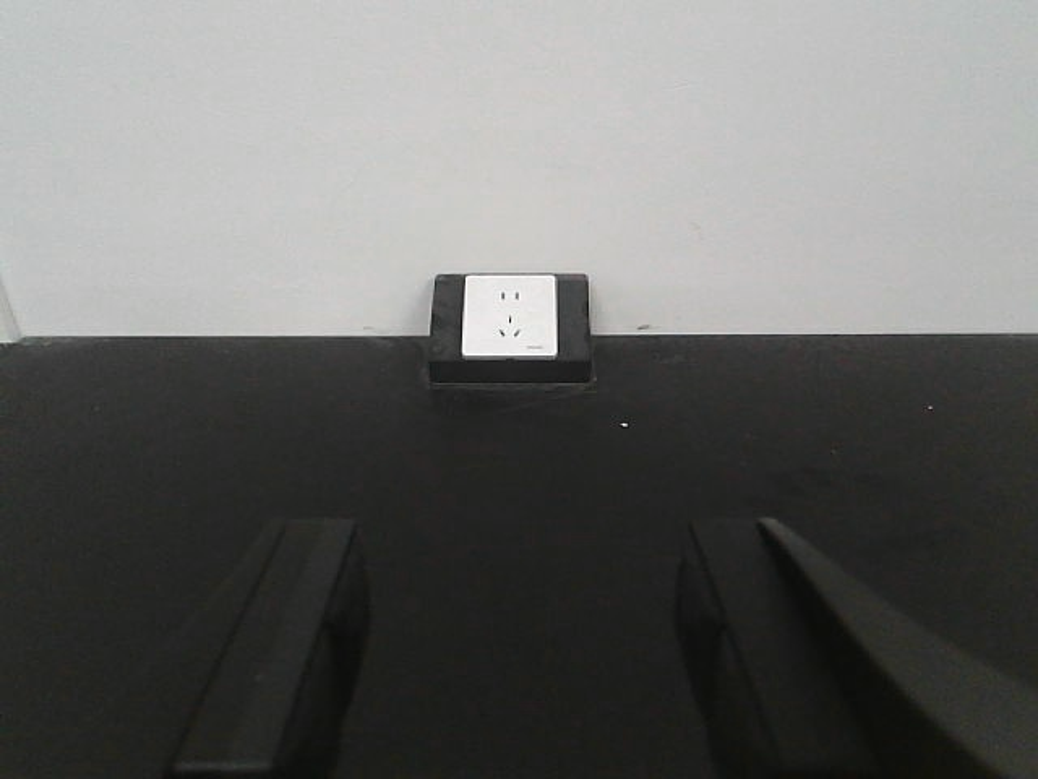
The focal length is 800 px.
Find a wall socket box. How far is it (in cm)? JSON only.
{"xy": [506, 328], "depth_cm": 72.6}
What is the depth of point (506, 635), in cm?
48.6
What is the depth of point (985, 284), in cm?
76.5
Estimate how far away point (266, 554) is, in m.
0.107
